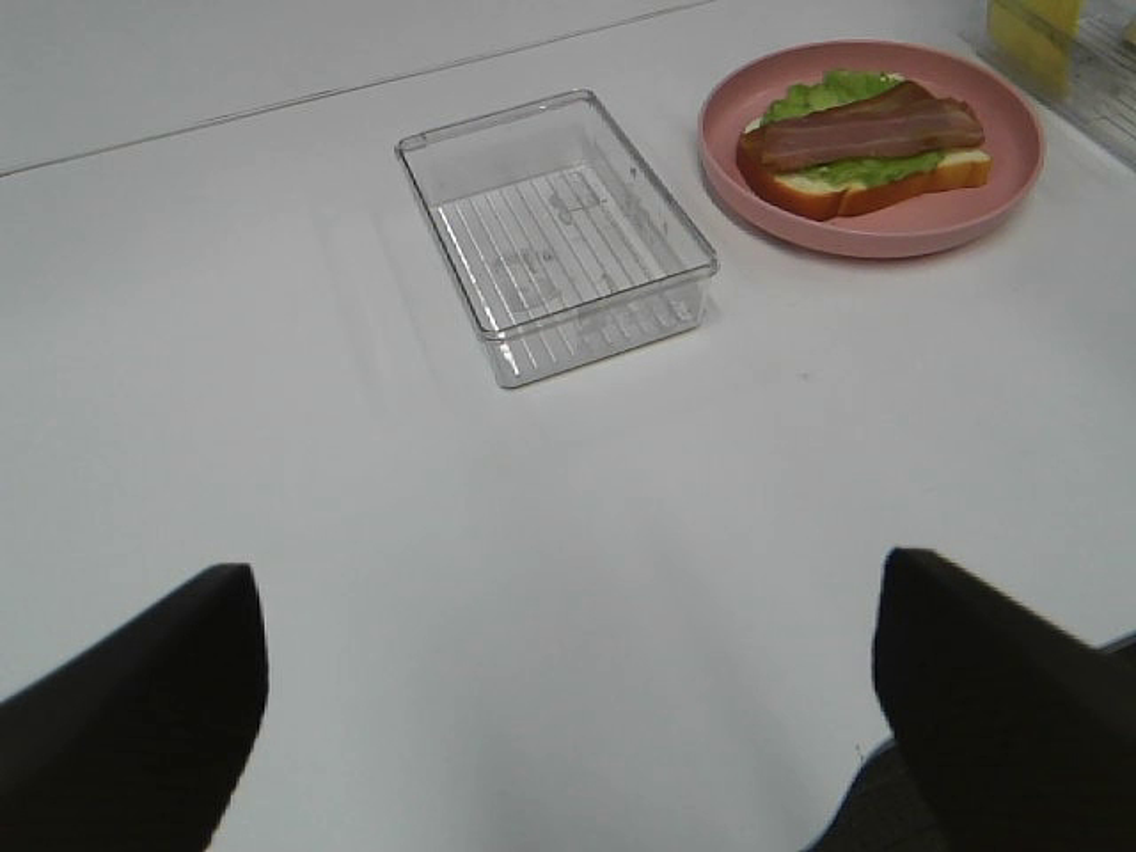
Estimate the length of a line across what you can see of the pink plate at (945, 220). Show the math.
Real size: about 20.3 cm
Opposite edges: (702, 149), (1042, 149)
Apparent size = 1042 - 702 = 340 px
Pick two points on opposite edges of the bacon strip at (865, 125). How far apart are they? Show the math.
Real size: about 13.4 cm
Opposite edges: (763, 140), (972, 110)
Apparent size = sqrt((972 - 763)^2 + (140 - 110)^2) = 211 px
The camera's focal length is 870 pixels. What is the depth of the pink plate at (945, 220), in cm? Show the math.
Distance from the camera = focal length * real size / apparent size = 870 * 20.3 / 340 = 51.9 cm
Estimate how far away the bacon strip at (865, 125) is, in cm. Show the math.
Distance from the camera = focal length * real size / apparent size = 870 * 13.4 / 211 = 55.3 cm
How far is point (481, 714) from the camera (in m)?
0.36
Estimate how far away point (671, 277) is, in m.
0.45
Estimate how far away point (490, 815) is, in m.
0.33
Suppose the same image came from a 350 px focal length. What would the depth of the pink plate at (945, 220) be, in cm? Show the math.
Distance from the camera = focal length * real size / apparent size = 350 * 20.3 / 340 = 20.9 cm
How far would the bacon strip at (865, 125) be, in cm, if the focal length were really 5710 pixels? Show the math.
Distance from the camera = focal length * real size / apparent size = 5710 * 13.4 / 211 = 362.6 cm
